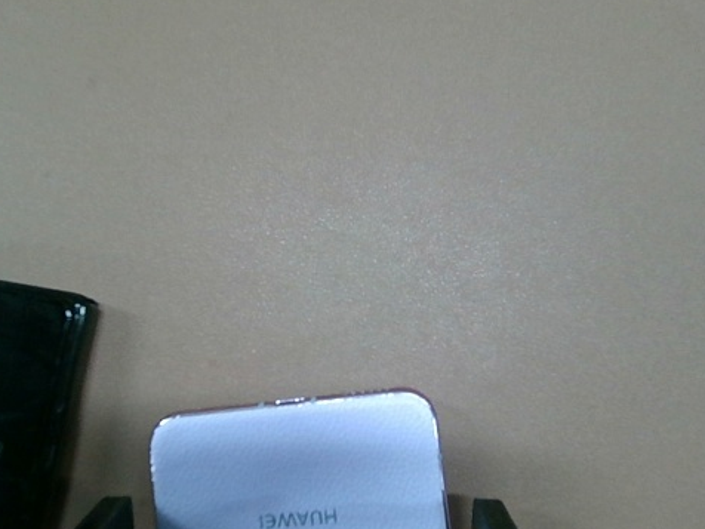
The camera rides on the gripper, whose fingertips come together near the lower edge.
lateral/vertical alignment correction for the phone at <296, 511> left by 0.000m, up by 0.011m
